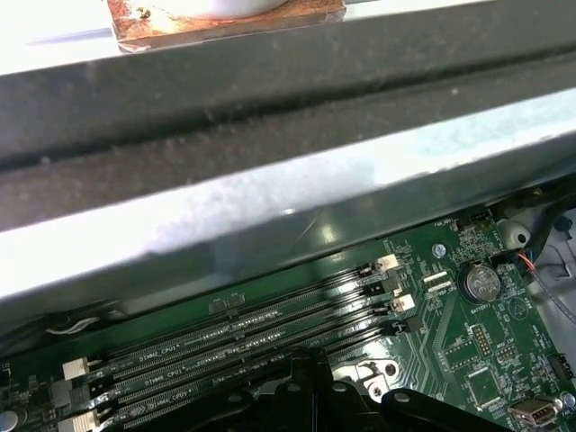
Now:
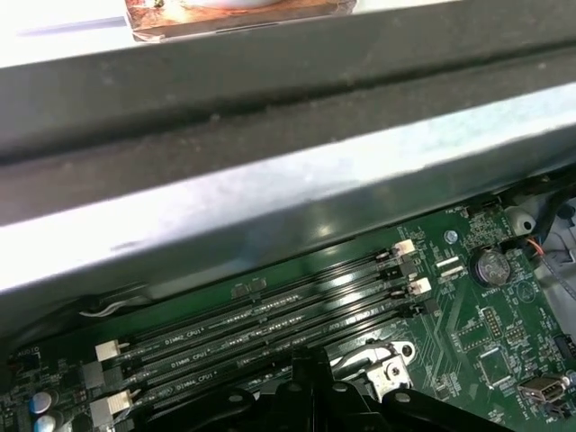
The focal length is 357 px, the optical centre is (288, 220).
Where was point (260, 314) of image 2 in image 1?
[238, 330]
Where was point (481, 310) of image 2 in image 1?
[469, 328]
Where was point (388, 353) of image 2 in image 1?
[370, 372]
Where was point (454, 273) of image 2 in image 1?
[441, 288]
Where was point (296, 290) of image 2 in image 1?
[275, 306]
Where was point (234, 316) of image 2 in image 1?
[210, 332]
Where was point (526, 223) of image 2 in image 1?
[520, 236]
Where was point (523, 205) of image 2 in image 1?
[516, 218]
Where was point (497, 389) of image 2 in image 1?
[486, 410]
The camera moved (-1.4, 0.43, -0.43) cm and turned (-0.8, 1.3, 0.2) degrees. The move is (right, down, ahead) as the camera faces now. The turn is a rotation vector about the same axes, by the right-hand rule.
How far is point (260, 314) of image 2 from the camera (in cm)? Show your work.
In image 1: (238, 330)
Lens distortion: small
Corrected for the turn = (238, 330) rotated by (0.8, -1.3, -0.2) degrees = (230, 325)
Shift in x = 230 - 260 = -30 px
Pixels from centre = 230 - 288 = -58 px
Depth = (focal length * move right - pixels from centre * move ahead) / shift = (357 * (-1.4) - (-58) * (-0.43)) / (-30) = (-499.8 - 24.94) / (-30) = -524.74 / (-30) = 17.5 cm
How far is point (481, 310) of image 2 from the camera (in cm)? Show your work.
In image 1: (469, 328)
Lens distortion: small
Corrected for the turn = (469, 328) rotated by (0.8, -1.3, -0.2) degrees = (459, 321)
Shift in x = 459 - 481 = -22 px
Pixels from centre = 459 - 288 = 171 px
Depth = (focal length * move right - pixels from centre * move ahead) / shift = (357 * (-1.4) - 171 * (-0.43)) / (-22) = (-499.8 - (-73.53)) / (-22) = -426.27 / (-22) = 19.4 cm
